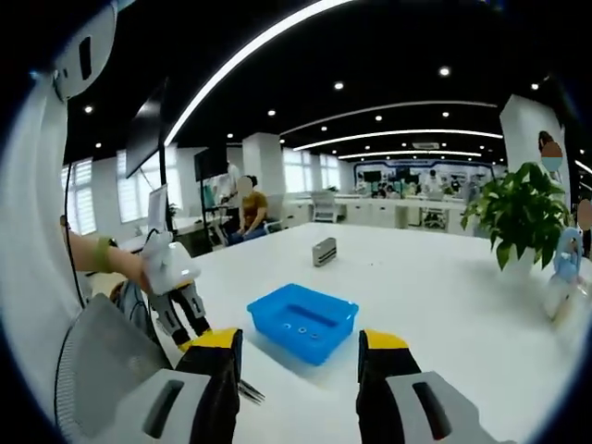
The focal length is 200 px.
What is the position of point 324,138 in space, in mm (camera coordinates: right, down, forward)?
(703, -2650, 4753)

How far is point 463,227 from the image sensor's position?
45.2 cm

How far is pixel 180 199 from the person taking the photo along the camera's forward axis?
11.841ft

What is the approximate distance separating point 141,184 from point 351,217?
13.055ft

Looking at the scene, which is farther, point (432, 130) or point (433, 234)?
point (432, 130)

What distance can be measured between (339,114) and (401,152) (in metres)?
2.724

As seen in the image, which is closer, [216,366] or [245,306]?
[216,366]

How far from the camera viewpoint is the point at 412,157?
187.05 inches

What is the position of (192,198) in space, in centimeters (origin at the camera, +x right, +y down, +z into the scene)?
(-232.2, -84.7, 381.6)

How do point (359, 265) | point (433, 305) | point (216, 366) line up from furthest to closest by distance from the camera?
1. point (359, 265)
2. point (433, 305)
3. point (216, 366)

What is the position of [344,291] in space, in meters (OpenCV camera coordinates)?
(0.113, 0.134, 0.454)

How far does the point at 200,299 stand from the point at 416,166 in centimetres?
617.6

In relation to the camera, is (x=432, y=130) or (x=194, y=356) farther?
(x=432, y=130)

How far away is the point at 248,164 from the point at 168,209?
3.486m

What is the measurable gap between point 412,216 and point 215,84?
4.514 m

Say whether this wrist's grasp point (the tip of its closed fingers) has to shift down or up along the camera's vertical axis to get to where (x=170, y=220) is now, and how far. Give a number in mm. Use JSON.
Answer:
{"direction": "up", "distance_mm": 146}

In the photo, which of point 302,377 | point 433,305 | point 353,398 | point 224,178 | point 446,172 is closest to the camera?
point 353,398

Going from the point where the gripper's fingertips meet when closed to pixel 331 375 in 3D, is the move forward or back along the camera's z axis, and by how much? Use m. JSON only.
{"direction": "forward", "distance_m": 0.099}

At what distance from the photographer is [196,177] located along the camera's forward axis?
6.211 feet

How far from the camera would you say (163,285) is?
18.6 cm

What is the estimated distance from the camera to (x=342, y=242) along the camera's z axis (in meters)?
0.859

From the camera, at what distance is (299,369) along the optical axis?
0.240 meters

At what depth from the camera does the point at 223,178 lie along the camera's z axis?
2.453 metres

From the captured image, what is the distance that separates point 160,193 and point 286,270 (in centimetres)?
70.5

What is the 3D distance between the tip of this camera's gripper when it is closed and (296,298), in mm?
282

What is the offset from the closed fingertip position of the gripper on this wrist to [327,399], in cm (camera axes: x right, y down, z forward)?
(3.4, 14.5, 5.8)

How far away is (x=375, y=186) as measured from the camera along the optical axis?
4.977 m
